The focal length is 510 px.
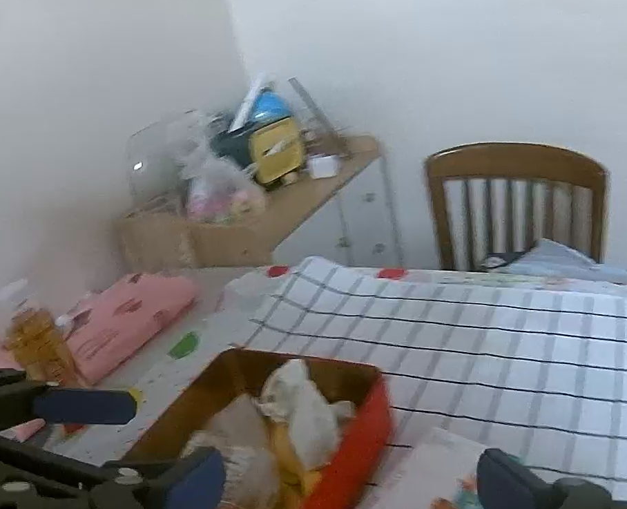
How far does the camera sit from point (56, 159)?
34.26 inches

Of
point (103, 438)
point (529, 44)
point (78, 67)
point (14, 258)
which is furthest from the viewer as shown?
point (529, 44)

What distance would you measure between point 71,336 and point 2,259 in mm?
189

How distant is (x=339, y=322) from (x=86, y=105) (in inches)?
27.03

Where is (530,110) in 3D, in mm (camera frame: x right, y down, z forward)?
(503, -357, 1116)

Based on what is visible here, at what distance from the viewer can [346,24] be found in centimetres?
121.8

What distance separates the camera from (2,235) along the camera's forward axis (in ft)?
2.518

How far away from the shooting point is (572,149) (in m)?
1.108

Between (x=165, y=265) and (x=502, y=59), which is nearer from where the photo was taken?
(x=165, y=265)

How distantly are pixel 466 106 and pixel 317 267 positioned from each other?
0.707 meters

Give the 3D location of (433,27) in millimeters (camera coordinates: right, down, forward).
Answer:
(274, -553, 1129)

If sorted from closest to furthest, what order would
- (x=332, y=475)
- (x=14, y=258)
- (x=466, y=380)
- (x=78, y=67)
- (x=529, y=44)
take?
(x=332, y=475) → (x=466, y=380) → (x=14, y=258) → (x=78, y=67) → (x=529, y=44)

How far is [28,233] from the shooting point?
81.6cm

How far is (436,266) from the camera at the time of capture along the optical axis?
1.407 m

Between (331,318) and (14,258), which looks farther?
(14,258)

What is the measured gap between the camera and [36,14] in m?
0.795

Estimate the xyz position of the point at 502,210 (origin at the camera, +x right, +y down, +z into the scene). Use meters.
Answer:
(0.460, -0.119, 1.208)

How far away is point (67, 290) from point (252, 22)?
34.22 inches

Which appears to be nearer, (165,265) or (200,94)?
(165,265)

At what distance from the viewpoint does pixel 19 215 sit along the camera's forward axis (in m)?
0.799

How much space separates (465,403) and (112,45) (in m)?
0.973

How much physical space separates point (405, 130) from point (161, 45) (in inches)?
25.05

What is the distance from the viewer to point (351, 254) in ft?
3.758
